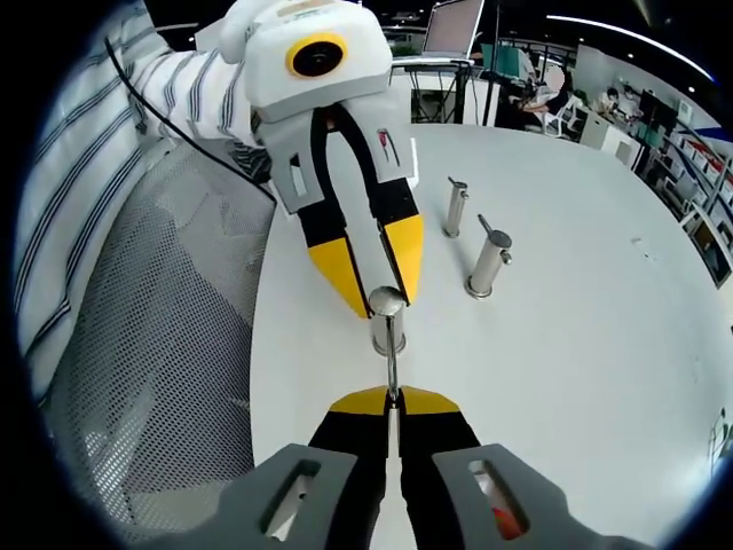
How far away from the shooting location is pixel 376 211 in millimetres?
127

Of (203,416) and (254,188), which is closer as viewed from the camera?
(203,416)

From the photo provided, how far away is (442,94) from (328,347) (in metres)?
2.586

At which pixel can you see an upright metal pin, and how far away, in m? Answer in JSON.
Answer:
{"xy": [388, 324], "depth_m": 0.133}

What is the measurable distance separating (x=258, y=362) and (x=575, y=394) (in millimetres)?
278

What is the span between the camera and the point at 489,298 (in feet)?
0.684

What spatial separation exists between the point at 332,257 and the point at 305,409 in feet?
0.389

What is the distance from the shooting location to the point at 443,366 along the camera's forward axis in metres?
0.175

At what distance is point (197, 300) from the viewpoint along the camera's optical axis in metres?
0.189

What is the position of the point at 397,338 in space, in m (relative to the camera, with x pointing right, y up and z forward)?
(0.012, -0.042, 0.171)

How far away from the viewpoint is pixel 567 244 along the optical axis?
0.247 metres

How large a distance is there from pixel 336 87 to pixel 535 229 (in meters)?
0.280

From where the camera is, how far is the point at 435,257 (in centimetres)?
24.0

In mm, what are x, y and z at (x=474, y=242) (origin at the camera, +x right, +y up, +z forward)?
(102, 42, 252)

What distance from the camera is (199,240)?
0.208m

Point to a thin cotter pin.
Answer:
(392,359)

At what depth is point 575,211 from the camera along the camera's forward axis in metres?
0.291

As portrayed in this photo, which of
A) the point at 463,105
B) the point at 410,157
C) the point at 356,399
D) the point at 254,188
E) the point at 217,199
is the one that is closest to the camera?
the point at 356,399

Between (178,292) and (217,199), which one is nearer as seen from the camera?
(178,292)
